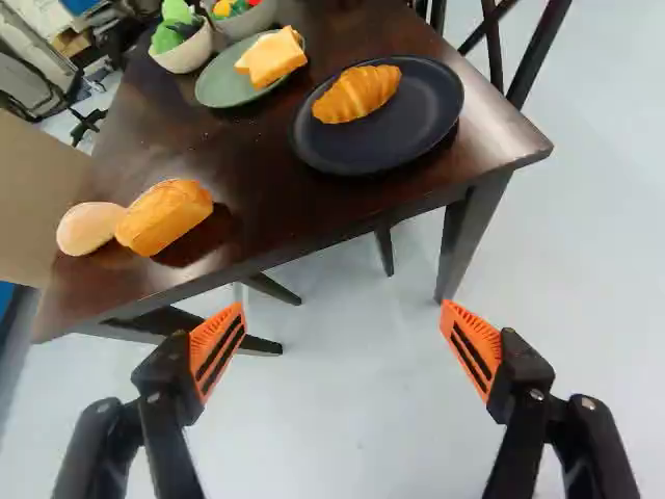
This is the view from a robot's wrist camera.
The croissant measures 6.9 cm across.
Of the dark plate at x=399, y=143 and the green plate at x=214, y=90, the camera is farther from the green plate.
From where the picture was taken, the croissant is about 35.7 cm away.
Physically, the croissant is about 11.9 cm in length.
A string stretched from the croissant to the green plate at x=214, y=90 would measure 36.9 cm.
